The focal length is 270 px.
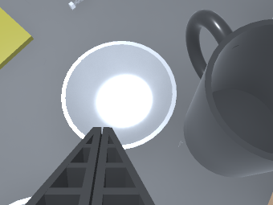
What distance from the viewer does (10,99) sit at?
0.749ft

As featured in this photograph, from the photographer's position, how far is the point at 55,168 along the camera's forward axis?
0.206 m

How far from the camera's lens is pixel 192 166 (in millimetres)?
201

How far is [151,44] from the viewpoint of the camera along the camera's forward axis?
238 mm

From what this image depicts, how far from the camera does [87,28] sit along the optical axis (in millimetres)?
247

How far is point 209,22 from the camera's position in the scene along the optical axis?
154 mm

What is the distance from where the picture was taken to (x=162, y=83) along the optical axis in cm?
20.9

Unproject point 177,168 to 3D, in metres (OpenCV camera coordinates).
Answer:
(0.031, 0.050, 0.201)

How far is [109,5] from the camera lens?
0.835 feet

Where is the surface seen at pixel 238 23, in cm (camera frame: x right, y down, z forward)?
(8.8, -6.8, 24.0)

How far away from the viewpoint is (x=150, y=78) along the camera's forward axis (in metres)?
0.218
